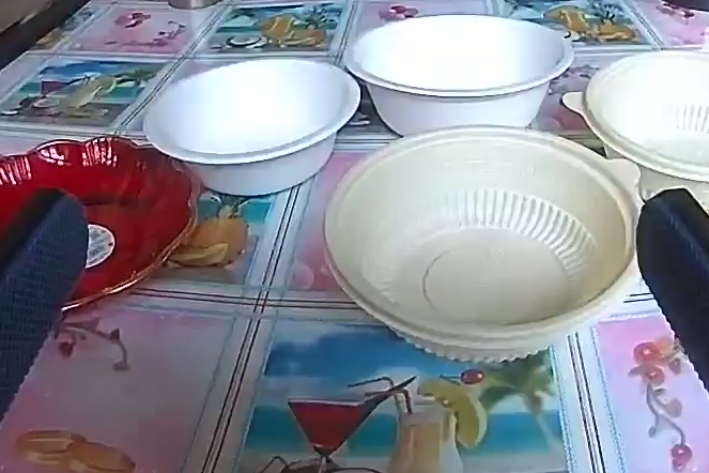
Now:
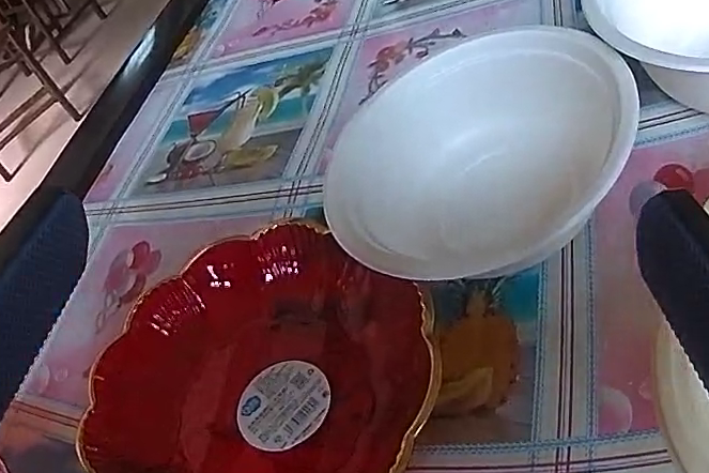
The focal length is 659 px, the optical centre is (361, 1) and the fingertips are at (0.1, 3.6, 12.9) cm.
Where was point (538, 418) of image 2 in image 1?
[251, 274]
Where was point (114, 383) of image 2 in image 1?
out of view
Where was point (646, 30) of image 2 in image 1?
[376, 70]
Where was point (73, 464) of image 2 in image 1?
out of view
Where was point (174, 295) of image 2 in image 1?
[14, 166]
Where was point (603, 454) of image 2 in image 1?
[290, 298]
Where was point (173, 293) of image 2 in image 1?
[14, 164]
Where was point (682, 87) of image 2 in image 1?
[388, 109]
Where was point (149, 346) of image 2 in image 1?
out of view
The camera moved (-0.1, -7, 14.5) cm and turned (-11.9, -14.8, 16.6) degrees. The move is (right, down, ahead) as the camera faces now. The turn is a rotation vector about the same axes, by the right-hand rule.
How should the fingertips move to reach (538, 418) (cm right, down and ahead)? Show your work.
Same point in image 1: (251, 274)
Lens distortion: too large to triangulate
Depth ≈ 18.0 cm
Right of the camera ≈ 5.9 cm
Down from the camera ≈ 13.8 cm
Offset = (right, down, depth) - fingertips = (5.9, 13.8, 18.0) - (0.1, 3.6, 12.9) = (5.8, 10.2, 5.1) cm
If I closed now, would that point be between the fingertips? no
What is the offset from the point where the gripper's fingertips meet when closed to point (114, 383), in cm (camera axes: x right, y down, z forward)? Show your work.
Same point in image 1: out of view, so can't triangulate
Depth ≈ 24.2 cm
Right of the camera ≈ -10.9 cm
Down from the camera ≈ 17.0 cm
Offset = (right, down, depth) - fingertips = (-10.9, 17.0, 24.2) - (0.1, 3.6, 12.9) = (-11.0, 13.4, 11.3) cm
If I closed now, would that point be between the fingertips? no
